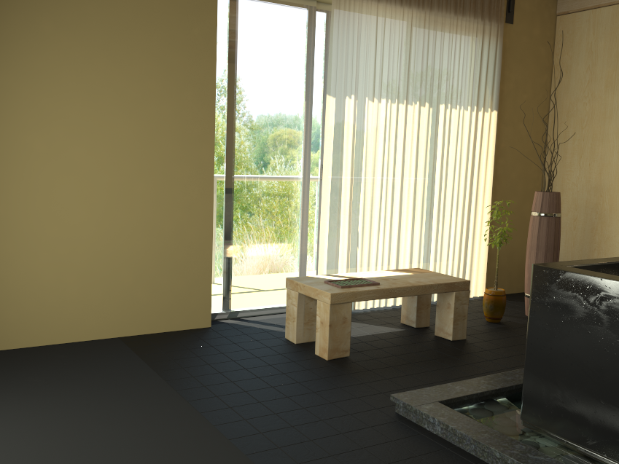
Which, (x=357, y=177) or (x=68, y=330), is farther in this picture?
(x=357, y=177)

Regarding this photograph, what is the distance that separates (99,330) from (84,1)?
1.98 m

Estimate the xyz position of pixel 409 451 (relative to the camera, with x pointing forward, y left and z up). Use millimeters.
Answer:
(2646, -406, -893)

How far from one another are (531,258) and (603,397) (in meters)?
2.56

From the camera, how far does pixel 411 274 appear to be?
4.44 metres

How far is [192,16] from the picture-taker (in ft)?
13.4

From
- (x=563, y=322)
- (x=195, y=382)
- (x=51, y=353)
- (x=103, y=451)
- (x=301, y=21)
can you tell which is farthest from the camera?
(x=301, y=21)

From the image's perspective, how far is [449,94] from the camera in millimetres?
5255

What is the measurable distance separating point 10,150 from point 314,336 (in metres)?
2.13

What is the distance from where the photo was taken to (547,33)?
5.82 metres

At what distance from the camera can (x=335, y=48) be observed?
462 centimetres

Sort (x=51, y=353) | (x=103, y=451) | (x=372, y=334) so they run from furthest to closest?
1. (x=372, y=334)
2. (x=51, y=353)
3. (x=103, y=451)

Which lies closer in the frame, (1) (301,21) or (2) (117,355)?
(2) (117,355)

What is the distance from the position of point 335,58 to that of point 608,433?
3.06 metres

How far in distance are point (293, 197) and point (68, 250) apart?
5.56 ft

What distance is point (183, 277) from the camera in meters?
4.25

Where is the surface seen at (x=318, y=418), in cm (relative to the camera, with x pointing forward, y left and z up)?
(293, -4, -85)

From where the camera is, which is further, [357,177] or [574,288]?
[357,177]

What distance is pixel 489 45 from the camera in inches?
213

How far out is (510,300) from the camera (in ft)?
18.6

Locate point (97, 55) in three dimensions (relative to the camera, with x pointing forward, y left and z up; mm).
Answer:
(3791, 1258, 1046)

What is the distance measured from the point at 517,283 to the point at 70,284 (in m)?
3.98

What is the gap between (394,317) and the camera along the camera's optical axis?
4.87 m
